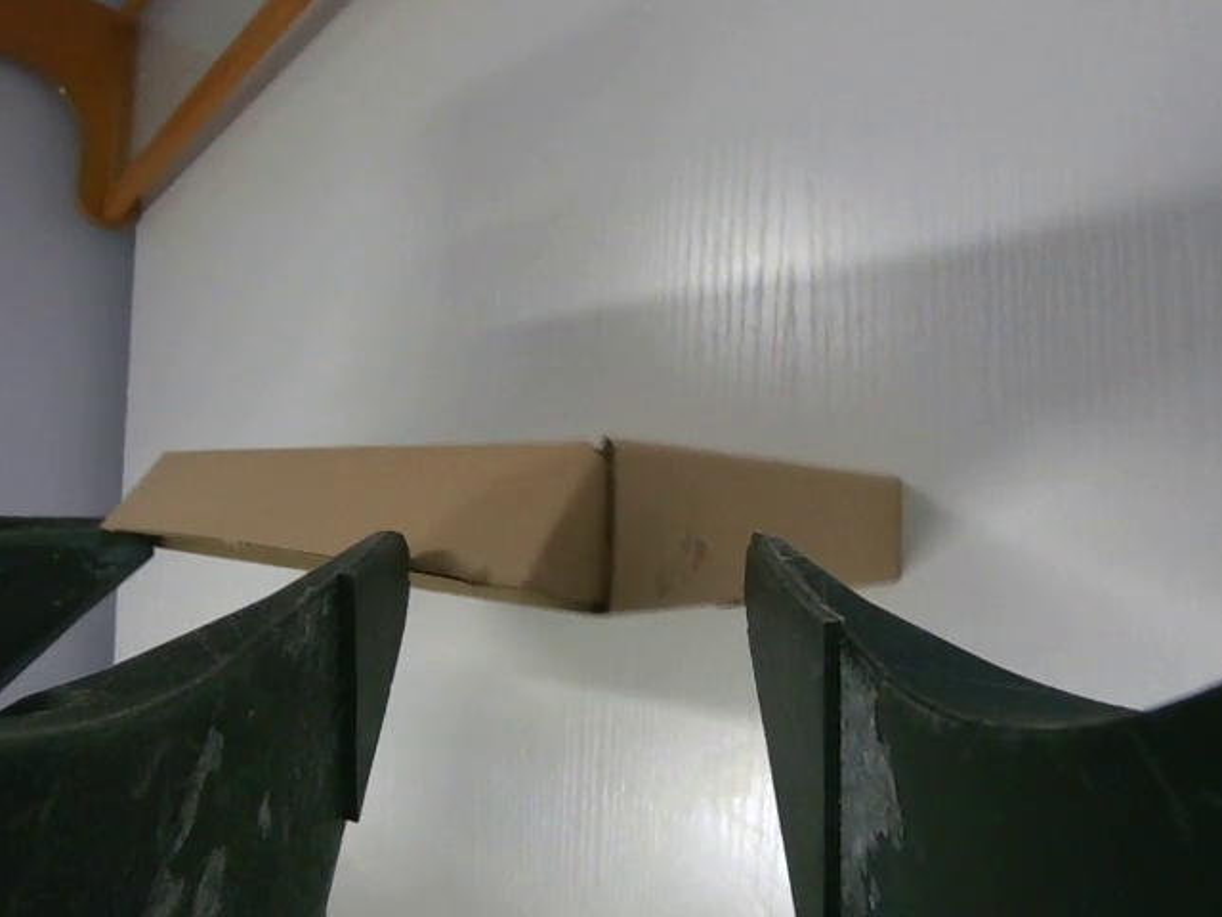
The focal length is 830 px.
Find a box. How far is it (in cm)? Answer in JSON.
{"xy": [579, 526], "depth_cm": 14.6}
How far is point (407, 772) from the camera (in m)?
0.39
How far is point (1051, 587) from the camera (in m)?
0.21
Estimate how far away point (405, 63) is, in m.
0.42
